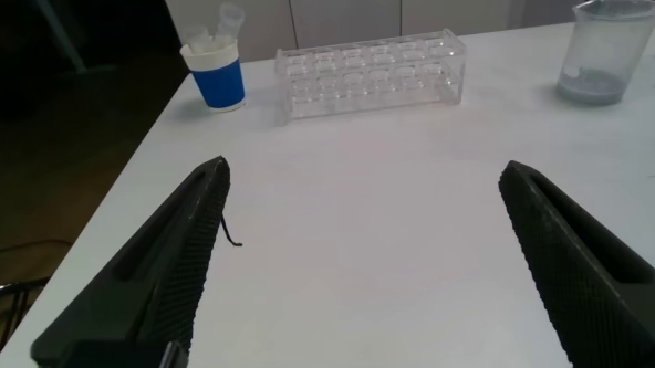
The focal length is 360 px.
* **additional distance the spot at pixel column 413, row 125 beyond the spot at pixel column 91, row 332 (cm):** 38
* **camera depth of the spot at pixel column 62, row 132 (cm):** 228
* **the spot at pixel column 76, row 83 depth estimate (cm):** 290
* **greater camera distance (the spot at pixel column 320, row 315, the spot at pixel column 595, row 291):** spot at pixel column 320, row 315
